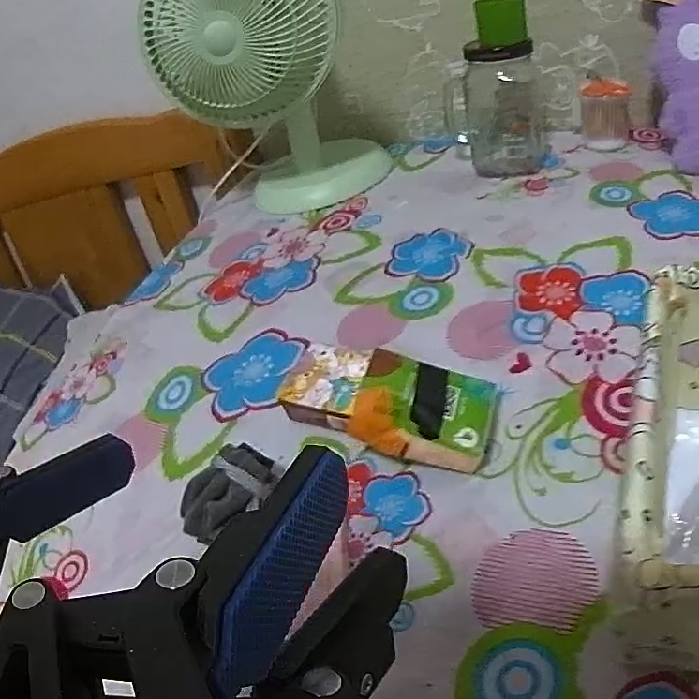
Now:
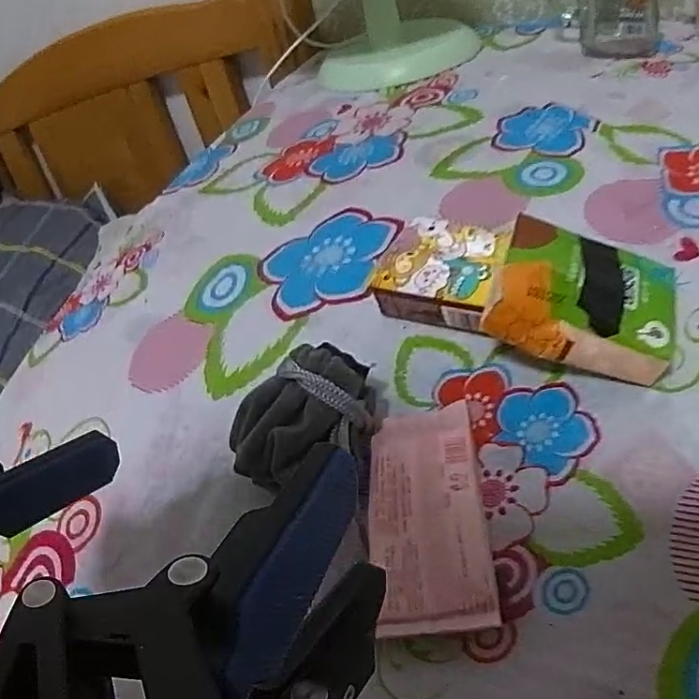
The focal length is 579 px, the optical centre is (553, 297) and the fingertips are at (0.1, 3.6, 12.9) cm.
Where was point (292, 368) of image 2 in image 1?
[220, 462]
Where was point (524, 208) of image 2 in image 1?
[397, 333]
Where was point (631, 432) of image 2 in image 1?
[454, 507]
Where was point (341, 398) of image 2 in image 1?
[253, 483]
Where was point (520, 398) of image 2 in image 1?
[380, 482]
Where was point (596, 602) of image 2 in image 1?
[418, 624]
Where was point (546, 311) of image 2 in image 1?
[389, 422]
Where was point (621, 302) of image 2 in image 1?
[442, 414]
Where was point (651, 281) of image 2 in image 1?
[470, 397]
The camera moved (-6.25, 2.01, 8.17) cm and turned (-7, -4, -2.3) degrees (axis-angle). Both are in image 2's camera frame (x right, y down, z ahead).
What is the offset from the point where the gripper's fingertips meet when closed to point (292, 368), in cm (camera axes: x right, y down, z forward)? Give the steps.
In image 1: (220, 462)
Lens distortion: too large to triangulate
Depth: about 19.2 cm
Right of the camera: about -9.3 cm
Down from the camera: about 2.5 cm
Offset = (right, down, depth) - fingertips = (-9.3, 2.5, 19.2) - (0.1, 3.6, 12.9) = (-9.4, -1.1, 6.3) cm
Between the fingers? no
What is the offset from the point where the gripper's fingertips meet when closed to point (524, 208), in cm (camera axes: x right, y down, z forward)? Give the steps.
In image 1: (397, 333)
Lens distortion: small
Corrected for the turn = (397, 333) rotated by (7, 4, 2.3) degrees = (440, 257)
Disparity in x = 440 - 524 = -84 px
Pixels from centre = 440 - 553 = -113 px
Depth = (focal length * move right - pixels from centre * move ahead) / disparity = (579 * (-6.25) - (-113) * 8.17) / (-84) = (-3618.75 - (-923.21)) / (-84) = -2695.54 / (-84) = 32.1 cm
Right of the camera = (x - centre x) * depth / focal length = (524 - 553) * 32.1 / 579 = -1.6 cm
Down from the camera = (y - centre y) * depth / focal length = (208 - 297) * 32.1 / 579 = -4.9 cm
Offset = (right, down, depth) - fingertips = (-1.6, -4.9, 32.1) - (0.1, 3.6, 12.9) = (-1.7, -8.5, 19.2) cm
Between the fingers? no
